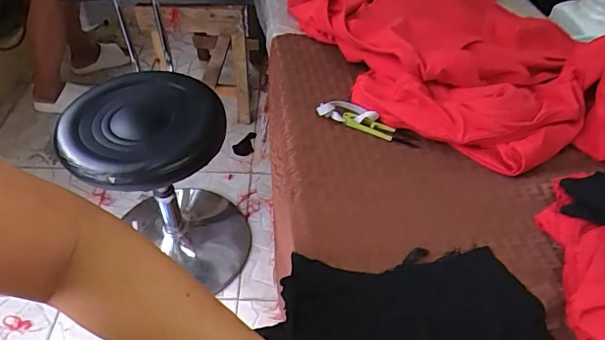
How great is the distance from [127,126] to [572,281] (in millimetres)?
782

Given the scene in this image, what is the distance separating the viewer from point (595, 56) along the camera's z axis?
597mm

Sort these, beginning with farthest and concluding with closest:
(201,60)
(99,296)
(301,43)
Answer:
(201,60) > (301,43) > (99,296)

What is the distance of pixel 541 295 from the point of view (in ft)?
1.415

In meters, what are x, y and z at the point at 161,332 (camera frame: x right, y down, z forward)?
(-0.099, 0.115, 0.320)

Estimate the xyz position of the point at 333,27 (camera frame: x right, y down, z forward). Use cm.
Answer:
(4.7, -21.7, 69.1)

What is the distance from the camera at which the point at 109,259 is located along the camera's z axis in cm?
32.8

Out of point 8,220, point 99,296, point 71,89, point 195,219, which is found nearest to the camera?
point 8,220

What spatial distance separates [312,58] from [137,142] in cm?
39.0

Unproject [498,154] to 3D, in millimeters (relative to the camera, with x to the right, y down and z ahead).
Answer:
(233, -18, 541)

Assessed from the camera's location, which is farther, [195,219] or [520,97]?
[195,219]

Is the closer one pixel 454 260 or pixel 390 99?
pixel 454 260

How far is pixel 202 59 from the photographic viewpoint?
5.903ft

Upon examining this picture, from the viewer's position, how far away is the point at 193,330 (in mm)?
322

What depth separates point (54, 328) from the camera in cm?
106.7

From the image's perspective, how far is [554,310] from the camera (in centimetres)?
42.6

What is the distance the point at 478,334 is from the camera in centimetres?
40.2

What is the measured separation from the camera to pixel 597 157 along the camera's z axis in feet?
1.868

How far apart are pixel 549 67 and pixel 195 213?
917 mm

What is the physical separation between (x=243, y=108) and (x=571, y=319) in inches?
49.66

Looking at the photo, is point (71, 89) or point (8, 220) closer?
point (8, 220)

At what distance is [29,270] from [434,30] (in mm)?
590
